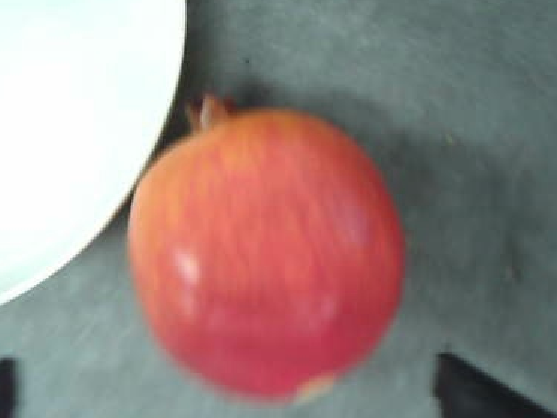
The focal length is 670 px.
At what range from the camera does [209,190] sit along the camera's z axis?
162mm

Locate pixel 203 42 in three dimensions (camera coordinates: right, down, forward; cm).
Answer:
(-2.7, -5.9, 24.0)

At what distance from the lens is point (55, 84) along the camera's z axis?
0.800 ft

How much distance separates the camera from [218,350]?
6.52 inches

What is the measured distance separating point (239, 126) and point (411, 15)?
0.090m

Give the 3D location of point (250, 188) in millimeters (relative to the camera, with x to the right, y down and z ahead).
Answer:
(-7, -5, 160)

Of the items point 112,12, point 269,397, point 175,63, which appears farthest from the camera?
point 112,12

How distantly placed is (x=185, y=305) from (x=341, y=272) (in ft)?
0.125

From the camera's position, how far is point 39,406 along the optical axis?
23.4 cm

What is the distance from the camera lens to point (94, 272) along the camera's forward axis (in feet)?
0.772

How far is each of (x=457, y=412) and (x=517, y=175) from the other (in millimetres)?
122

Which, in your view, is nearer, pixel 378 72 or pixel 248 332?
pixel 248 332

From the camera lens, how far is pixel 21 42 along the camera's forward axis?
0.817 ft

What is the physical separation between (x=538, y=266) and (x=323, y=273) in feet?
0.294

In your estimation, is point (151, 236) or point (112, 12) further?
point (112, 12)

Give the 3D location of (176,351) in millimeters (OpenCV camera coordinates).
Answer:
(-26, 37, 173)

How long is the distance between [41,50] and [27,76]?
1.1cm

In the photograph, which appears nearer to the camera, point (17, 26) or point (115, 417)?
point (115, 417)

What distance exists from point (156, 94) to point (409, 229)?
9.5cm

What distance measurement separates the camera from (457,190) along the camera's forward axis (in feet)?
0.729

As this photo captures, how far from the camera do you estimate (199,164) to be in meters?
0.166

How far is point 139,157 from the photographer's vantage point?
0.219m

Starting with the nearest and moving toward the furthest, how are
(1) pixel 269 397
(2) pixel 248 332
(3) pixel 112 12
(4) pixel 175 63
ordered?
(2) pixel 248 332 → (1) pixel 269 397 → (4) pixel 175 63 → (3) pixel 112 12
